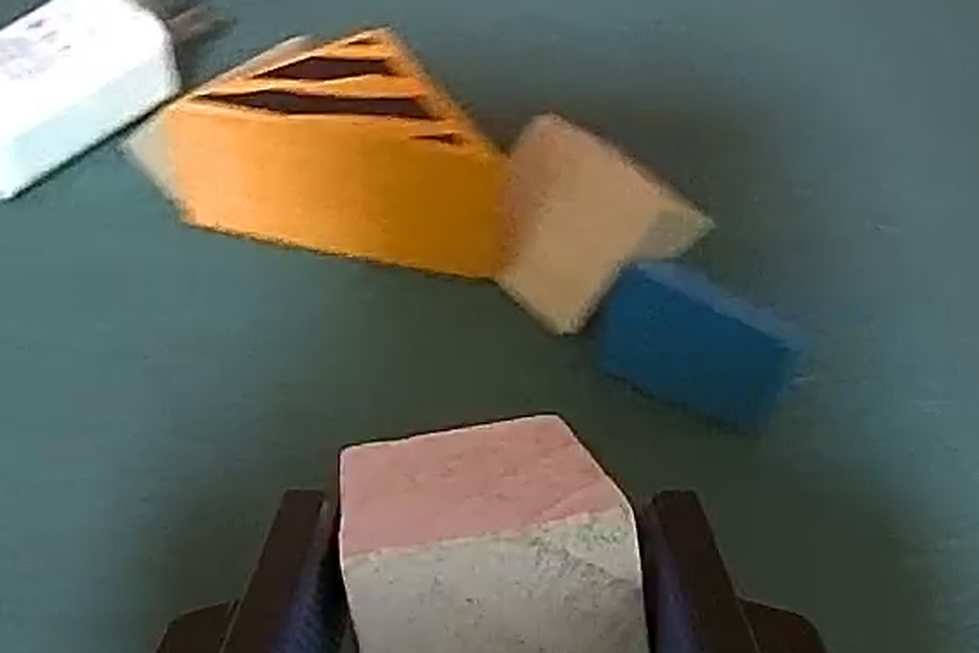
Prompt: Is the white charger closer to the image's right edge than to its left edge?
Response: no

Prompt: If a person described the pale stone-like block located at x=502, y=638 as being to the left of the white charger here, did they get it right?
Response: no

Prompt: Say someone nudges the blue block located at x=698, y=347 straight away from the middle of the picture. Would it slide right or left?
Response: right

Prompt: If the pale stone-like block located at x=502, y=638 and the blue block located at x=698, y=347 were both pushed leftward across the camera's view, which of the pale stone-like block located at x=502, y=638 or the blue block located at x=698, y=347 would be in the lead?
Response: the pale stone-like block

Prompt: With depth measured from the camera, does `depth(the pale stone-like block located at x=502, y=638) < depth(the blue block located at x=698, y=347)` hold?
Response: yes

